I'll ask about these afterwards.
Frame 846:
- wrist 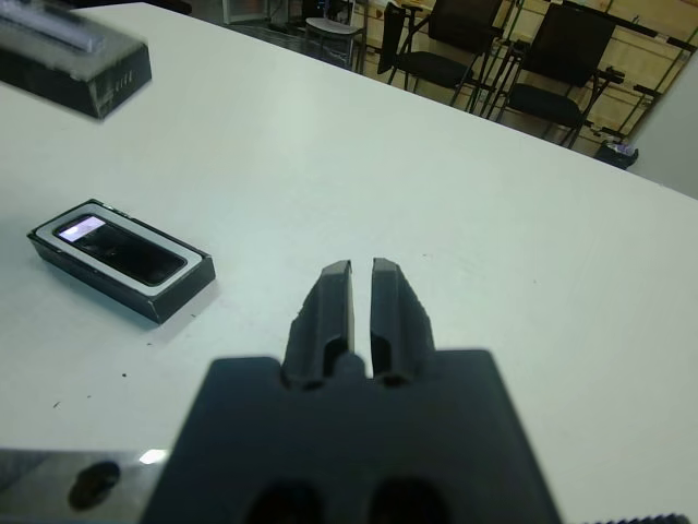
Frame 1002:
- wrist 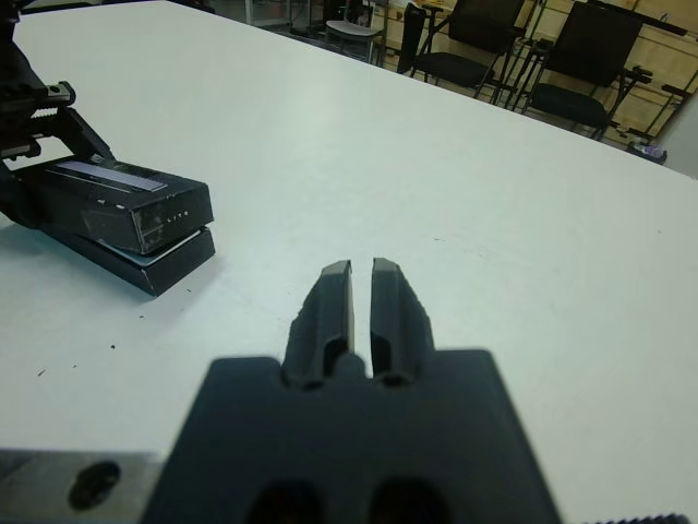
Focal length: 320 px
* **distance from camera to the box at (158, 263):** 0.182 metres
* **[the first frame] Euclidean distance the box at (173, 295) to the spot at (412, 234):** 0.203 metres
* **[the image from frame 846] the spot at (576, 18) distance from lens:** 1.769 metres
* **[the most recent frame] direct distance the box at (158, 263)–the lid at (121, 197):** 0.038 metres
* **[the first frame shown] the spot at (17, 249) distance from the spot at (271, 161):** 0.220 metres
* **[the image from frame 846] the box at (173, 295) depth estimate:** 0.198 metres
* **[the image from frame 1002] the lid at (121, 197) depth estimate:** 0.169 metres
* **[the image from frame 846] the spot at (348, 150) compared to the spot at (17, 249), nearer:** the spot at (17, 249)
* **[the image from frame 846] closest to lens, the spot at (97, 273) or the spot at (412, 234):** the spot at (97, 273)
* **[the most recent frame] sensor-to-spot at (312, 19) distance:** 3.379 metres
